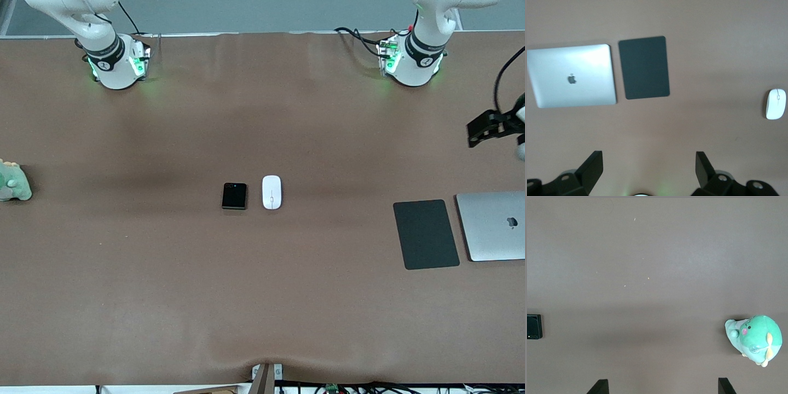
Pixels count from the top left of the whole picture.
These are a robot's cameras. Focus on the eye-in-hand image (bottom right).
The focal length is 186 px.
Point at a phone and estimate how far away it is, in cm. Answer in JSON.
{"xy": [531, 326], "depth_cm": 60.7}
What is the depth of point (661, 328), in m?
0.63
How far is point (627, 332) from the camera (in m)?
0.63
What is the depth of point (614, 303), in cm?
61.1
